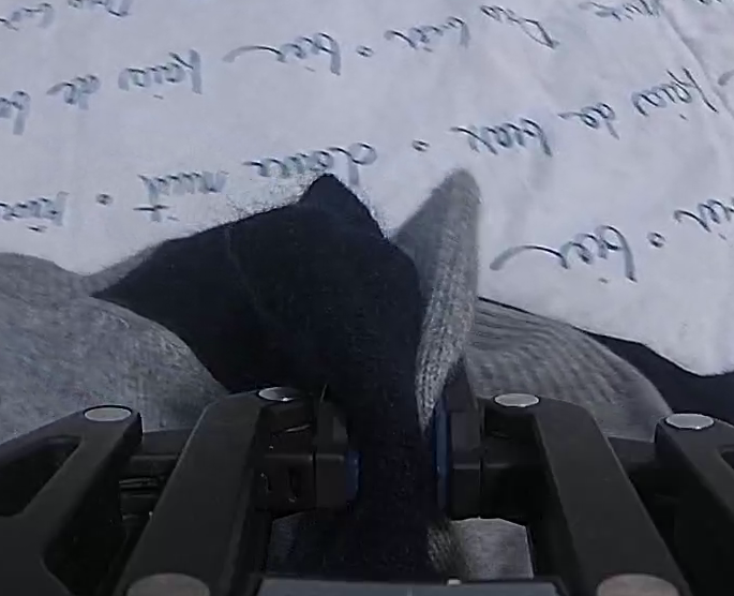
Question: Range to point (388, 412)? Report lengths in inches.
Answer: About 4.6 in from the camera.

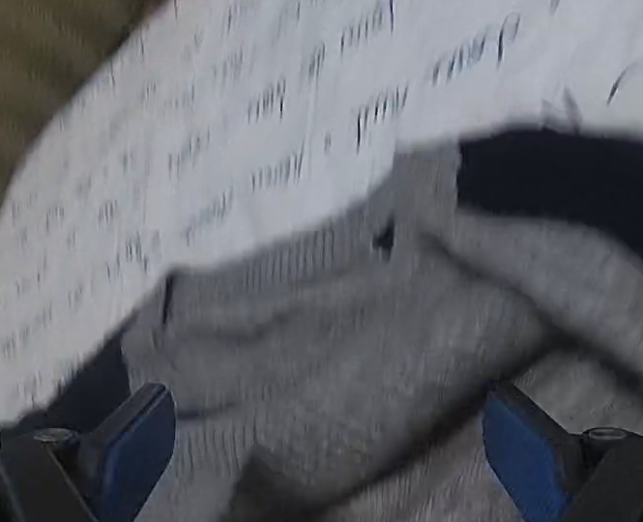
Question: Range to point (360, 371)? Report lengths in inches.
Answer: About 9.0 in from the camera.

